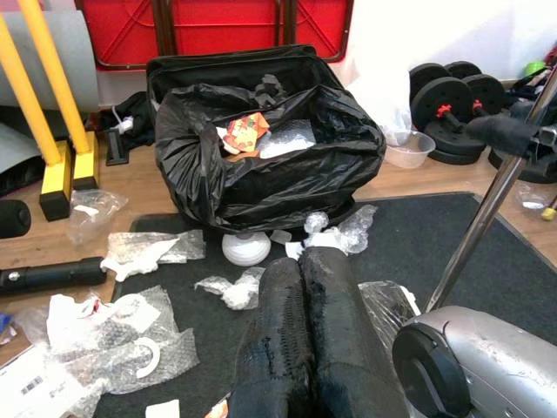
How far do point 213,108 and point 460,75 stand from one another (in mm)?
1014

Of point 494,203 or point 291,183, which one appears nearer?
point 494,203

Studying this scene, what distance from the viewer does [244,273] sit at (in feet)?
2.361

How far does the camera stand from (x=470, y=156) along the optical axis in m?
1.144

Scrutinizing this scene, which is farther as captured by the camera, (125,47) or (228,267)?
(125,47)

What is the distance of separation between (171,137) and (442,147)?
871 millimetres

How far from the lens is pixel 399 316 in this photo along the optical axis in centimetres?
59.1

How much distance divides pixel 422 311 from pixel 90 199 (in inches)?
32.09

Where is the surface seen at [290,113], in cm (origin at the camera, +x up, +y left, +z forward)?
(24.0, -1.2, 91.0)

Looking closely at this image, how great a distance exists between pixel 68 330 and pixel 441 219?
2.840ft

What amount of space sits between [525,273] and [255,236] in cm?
61.5

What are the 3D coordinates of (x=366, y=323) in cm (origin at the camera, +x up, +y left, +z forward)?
(-2.3, -1.6, 6.9)

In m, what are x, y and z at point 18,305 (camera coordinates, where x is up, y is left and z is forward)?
(-0.187, 0.508, 0.662)

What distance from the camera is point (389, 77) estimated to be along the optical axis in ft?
3.969

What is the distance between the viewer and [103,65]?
1.096 meters

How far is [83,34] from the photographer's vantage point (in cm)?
92.1

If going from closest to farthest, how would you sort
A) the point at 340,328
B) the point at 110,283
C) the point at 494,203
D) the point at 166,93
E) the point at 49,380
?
the point at 340,328 → the point at 494,203 → the point at 49,380 → the point at 110,283 → the point at 166,93

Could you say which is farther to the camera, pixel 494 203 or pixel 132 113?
pixel 132 113

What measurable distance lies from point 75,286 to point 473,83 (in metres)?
1.348

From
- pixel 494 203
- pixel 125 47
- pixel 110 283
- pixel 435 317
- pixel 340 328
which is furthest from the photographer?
pixel 125 47

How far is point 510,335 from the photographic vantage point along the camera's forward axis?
0.283m

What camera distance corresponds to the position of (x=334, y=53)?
128.2 cm

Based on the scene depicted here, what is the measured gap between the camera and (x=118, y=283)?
70.2cm
